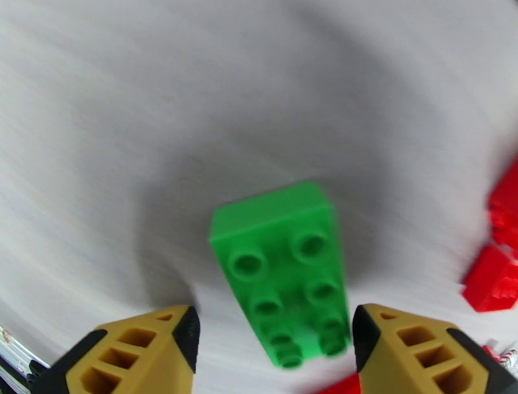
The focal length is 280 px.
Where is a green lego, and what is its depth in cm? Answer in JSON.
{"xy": [274, 240], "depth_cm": 6.3}
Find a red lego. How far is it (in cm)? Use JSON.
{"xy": [482, 289], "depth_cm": 9.6}
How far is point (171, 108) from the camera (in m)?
0.069
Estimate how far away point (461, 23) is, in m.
0.065
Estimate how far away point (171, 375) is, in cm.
6.1
